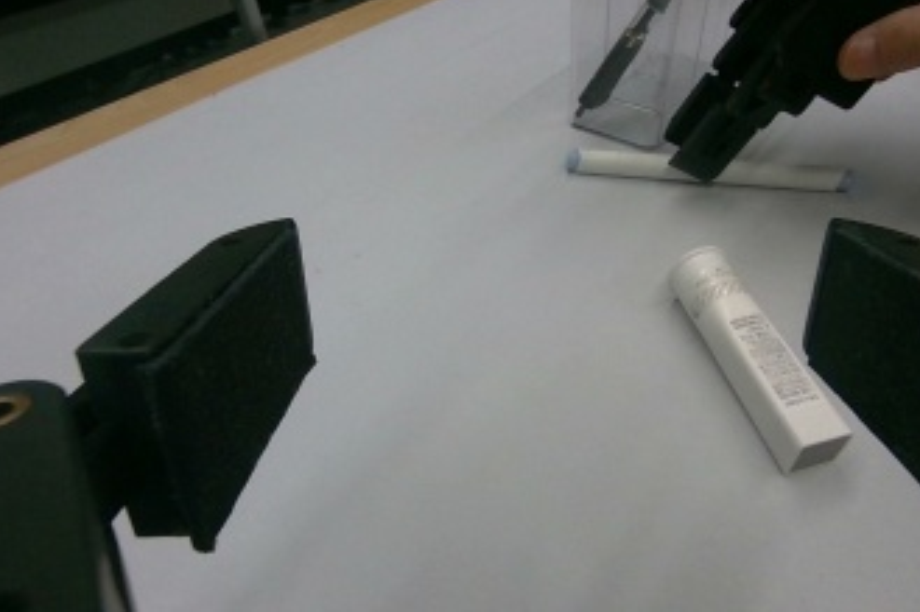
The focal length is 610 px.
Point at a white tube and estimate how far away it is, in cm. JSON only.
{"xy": [803, 431], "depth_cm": 19.0}
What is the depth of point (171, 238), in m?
0.308
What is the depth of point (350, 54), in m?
0.468
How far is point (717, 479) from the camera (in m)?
0.199
